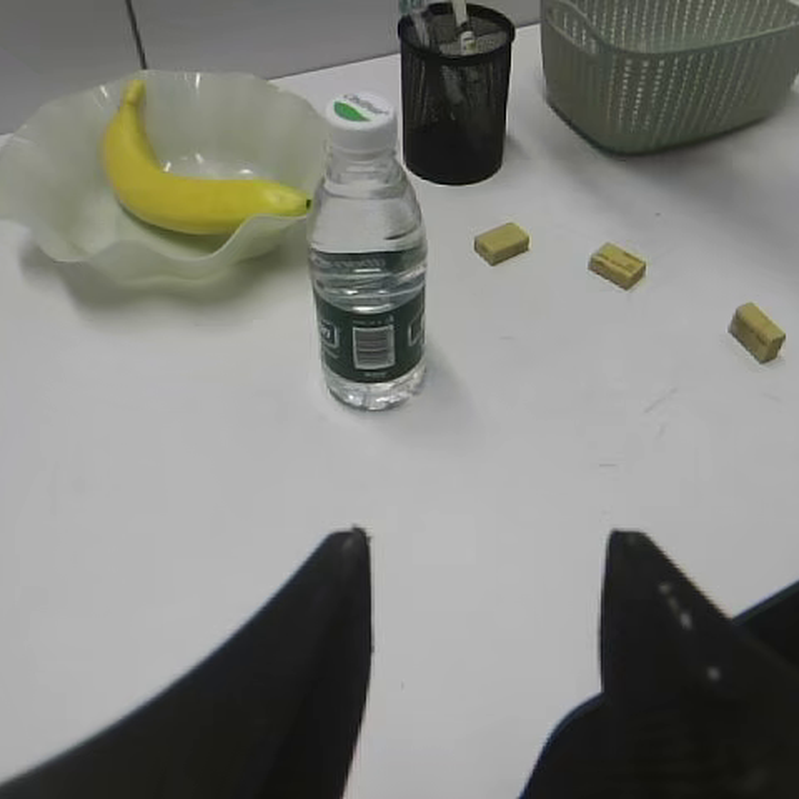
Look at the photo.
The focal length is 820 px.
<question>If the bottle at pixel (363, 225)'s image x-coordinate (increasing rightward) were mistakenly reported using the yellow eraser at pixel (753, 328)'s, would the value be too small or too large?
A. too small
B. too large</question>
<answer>B</answer>
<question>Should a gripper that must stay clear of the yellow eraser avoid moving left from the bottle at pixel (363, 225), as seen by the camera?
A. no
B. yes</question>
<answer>A</answer>
